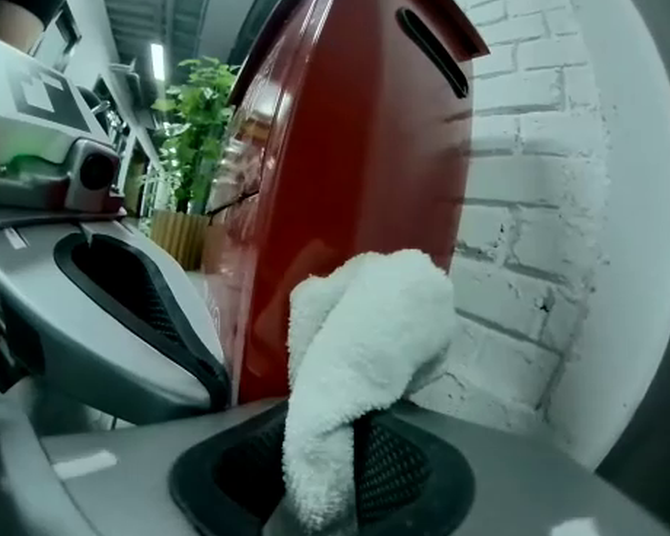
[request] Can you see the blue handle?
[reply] No
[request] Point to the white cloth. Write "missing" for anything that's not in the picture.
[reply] <360, 347>
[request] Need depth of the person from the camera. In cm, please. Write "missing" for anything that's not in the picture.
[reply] missing
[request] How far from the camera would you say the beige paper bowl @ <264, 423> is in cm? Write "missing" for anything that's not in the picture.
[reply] missing
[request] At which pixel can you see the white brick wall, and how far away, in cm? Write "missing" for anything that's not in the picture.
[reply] <522, 259>, 18.9 cm
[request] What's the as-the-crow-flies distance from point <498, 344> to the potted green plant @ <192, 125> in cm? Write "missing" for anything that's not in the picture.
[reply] ~173.9 cm
